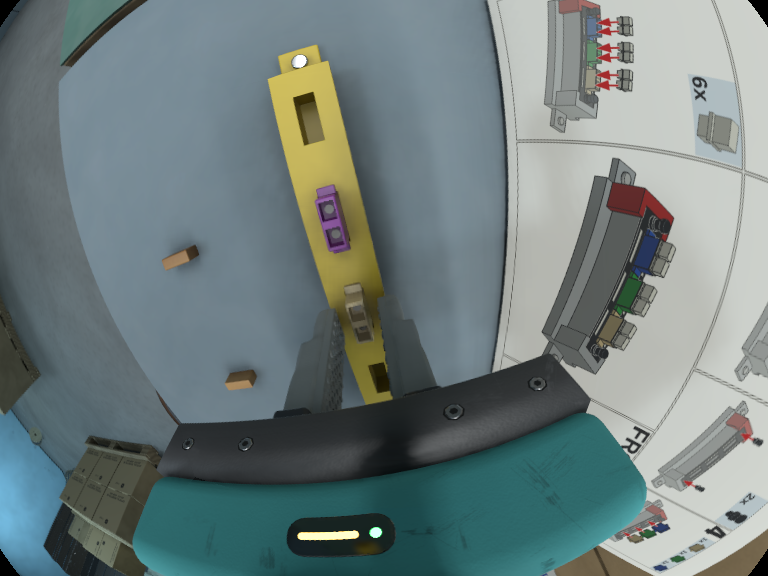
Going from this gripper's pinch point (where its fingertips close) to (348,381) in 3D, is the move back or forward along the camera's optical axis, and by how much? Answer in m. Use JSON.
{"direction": "forward", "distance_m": 0.057}

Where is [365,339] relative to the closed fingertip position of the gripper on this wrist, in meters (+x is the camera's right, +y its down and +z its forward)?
(0.003, 0.012, 0.000)

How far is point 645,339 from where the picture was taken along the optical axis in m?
0.103

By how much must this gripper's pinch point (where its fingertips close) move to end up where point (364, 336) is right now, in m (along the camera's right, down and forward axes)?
(0.002, 0.011, 0.003)

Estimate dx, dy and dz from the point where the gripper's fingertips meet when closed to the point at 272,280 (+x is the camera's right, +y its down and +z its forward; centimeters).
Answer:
(-5.9, -2.1, 2.0)

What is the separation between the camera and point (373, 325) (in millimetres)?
165

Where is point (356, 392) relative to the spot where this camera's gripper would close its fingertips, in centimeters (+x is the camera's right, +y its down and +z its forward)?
(-0.9, 6.8, 6.2)

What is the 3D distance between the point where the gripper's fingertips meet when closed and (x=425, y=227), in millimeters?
67

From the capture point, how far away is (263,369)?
0.198 m

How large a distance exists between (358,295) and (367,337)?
0.95 inches

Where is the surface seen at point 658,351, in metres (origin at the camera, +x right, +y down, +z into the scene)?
(0.148, 0.034, 0.096)

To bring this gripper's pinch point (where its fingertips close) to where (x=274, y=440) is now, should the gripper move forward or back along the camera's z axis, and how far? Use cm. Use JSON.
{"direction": "back", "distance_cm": 9.5}

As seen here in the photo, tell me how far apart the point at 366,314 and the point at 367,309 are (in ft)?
0.043

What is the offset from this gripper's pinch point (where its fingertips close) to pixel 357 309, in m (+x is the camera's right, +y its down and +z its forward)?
(-0.002, -0.005, -0.001)

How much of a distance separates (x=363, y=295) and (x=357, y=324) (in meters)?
0.017

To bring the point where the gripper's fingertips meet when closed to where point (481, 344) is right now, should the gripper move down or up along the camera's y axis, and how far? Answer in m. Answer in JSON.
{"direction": "down", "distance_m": 0.028}

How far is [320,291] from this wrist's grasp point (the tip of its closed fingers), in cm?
4.0

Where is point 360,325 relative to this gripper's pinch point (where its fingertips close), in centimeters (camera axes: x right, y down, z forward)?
(0.0, 0.3, -0.5)

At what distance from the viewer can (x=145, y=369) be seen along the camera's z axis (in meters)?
0.192

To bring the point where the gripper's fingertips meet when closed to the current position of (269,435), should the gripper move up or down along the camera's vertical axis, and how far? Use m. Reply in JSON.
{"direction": "down", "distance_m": 0.020}
